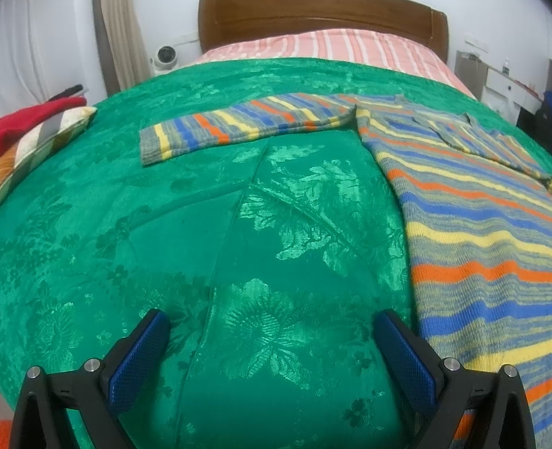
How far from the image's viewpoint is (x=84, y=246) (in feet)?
0.406

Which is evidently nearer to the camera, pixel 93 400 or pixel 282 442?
pixel 93 400

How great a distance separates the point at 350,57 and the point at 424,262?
1.386 metres

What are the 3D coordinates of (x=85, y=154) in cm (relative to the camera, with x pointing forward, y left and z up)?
(25.3, 26.4, 10.4)

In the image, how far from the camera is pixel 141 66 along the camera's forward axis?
153.3cm

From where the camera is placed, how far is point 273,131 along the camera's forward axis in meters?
0.234

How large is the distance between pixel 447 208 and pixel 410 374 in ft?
0.427

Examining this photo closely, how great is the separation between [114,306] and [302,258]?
0.098 meters

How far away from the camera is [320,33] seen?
1200 mm

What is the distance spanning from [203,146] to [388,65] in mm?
1335

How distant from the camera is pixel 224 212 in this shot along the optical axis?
5.66 inches

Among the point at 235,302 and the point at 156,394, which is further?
the point at 235,302

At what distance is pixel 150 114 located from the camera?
34.3 cm

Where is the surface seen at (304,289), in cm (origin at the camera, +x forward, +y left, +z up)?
(10.7, -1.3, -2.9)

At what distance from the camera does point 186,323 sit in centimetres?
9.4

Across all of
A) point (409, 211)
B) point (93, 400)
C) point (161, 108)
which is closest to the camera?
point (93, 400)

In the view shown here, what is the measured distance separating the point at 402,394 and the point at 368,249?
2.96 inches

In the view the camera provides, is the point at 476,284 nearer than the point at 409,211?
Yes

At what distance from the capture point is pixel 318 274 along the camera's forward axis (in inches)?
4.43

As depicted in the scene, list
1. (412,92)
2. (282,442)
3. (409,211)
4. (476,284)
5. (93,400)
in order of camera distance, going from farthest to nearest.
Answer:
(412,92), (409,211), (476,284), (282,442), (93,400)

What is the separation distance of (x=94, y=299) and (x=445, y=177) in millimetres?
272

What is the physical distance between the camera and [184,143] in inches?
8.45

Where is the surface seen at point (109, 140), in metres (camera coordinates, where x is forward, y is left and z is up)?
(0.275, 0.235, 0.125)
